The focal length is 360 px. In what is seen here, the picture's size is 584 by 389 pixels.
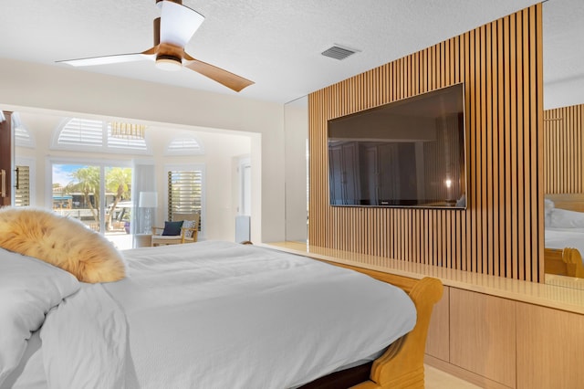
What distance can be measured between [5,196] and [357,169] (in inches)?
145

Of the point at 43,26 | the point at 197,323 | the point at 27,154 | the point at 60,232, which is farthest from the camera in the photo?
the point at 27,154

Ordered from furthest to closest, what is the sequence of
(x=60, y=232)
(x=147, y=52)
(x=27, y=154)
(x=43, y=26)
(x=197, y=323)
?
(x=27, y=154) → (x=43, y=26) → (x=147, y=52) → (x=60, y=232) → (x=197, y=323)

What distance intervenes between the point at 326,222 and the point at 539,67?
8.59ft

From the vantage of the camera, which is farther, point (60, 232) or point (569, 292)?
point (569, 292)

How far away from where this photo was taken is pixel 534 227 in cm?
243

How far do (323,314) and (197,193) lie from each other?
5897mm

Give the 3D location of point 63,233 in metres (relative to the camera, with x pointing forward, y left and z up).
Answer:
(1.62, 1.02, -0.17)

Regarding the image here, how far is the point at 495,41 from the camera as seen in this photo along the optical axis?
105 inches

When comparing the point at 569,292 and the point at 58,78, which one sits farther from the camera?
the point at 58,78

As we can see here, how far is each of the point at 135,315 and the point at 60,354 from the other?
0.75 feet

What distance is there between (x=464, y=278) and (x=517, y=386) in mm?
689

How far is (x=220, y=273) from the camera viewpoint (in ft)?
6.14

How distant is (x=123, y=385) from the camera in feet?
3.51

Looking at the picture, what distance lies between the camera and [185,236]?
6.41 metres

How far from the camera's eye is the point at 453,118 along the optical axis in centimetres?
283

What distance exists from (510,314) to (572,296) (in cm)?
34

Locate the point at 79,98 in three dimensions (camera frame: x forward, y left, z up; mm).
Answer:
(3684, 2145, 973)

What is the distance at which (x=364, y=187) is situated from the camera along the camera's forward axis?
369cm

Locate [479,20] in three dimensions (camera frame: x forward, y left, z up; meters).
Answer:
(2.64, -1.36, 1.26)

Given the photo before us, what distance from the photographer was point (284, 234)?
16.5 ft

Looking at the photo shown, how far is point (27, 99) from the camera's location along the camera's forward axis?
11.3 ft

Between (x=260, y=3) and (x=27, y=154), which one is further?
(x=27, y=154)
